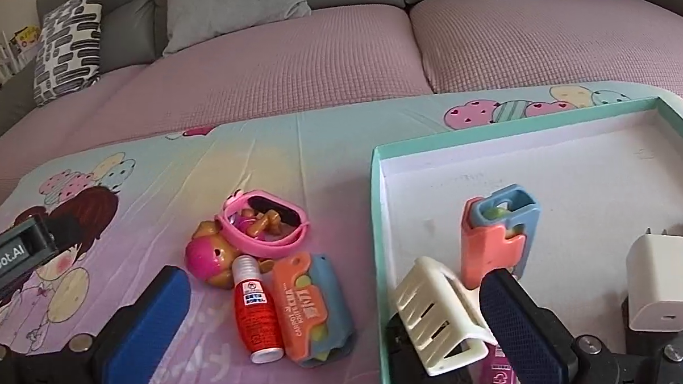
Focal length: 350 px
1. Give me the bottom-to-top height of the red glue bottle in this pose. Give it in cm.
Its top is 1.8 cm up.
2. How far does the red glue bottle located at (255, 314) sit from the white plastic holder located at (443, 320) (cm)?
Roughly 11.3 cm.
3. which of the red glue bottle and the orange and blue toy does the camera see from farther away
Looks like the red glue bottle.
